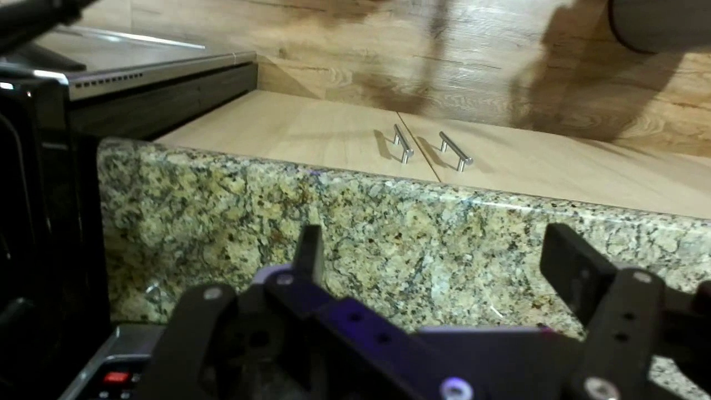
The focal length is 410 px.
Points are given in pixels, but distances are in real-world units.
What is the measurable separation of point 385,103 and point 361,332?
124.8cm

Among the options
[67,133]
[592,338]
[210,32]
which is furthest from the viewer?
[210,32]

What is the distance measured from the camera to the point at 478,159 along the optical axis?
756mm

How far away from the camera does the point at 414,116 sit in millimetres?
1188

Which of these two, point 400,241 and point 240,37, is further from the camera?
point 240,37

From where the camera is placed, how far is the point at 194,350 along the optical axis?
8.7 cm

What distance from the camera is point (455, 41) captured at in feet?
4.041

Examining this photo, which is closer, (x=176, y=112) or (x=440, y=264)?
(x=440, y=264)

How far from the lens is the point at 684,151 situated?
4.478ft

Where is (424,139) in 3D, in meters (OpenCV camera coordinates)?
(0.144, -0.126, 0.854)

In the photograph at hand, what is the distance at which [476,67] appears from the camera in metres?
1.258

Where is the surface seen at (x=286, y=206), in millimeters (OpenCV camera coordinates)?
(-77, 7, 456)

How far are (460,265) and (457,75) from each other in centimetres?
92.2

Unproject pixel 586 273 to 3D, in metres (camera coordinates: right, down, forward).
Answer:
(0.074, 0.024, 0.130)

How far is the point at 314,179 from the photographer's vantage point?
0.448m

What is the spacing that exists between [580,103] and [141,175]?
131.2cm

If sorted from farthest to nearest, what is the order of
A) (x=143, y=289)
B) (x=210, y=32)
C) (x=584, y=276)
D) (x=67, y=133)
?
(x=210, y=32) → (x=143, y=289) → (x=67, y=133) → (x=584, y=276)

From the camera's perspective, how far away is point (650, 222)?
476 mm

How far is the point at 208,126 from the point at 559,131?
43.93 inches

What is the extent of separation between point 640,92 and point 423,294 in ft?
4.031

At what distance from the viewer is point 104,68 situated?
1.648 feet

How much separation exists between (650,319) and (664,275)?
20.48 inches

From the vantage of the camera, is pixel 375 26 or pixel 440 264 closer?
pixel 440 264
